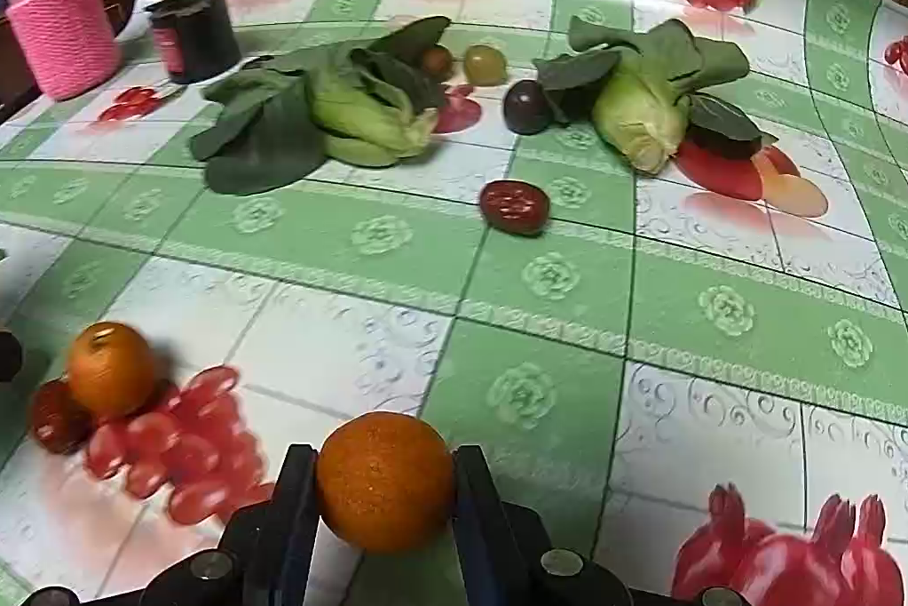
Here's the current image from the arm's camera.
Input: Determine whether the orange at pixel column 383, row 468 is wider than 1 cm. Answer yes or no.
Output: Yes
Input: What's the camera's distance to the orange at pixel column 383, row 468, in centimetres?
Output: ~10.2 cm
